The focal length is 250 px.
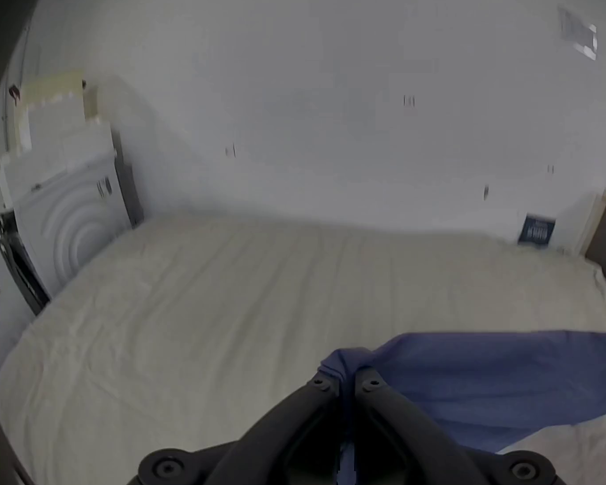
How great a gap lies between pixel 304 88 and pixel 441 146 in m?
0.493

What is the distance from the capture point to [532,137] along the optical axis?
0.570m

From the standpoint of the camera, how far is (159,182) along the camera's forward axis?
42.03 inches

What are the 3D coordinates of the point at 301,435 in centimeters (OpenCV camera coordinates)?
(-0.3, 5.7, 6.0)

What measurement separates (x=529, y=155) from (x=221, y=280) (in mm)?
1088

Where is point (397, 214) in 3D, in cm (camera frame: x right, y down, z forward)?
(34.4, -10.6, 86.8)

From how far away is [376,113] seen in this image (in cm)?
71.9

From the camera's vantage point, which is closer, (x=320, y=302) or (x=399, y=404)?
(x=399, y=404)

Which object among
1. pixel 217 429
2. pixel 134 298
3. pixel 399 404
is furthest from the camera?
pixel 134 298

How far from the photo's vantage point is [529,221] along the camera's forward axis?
712mm

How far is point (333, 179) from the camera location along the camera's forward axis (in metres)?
0.869

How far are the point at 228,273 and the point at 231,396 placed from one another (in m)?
0.347

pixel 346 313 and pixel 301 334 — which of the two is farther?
pixel 346 313

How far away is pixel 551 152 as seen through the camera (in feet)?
1.846

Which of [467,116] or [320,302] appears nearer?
[320,302]

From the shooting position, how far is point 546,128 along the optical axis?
0.532 m

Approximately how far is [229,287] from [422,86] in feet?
2.663

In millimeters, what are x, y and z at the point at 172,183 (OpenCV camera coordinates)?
(-610, -272, 1054)

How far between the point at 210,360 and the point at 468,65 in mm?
1046

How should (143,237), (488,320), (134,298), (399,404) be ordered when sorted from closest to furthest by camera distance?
(399,404) → (488,320) → (134,298) → (143,237)

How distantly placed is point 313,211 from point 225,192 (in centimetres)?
37.5

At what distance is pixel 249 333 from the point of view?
0.472 m

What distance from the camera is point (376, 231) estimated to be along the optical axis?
0.840 metres
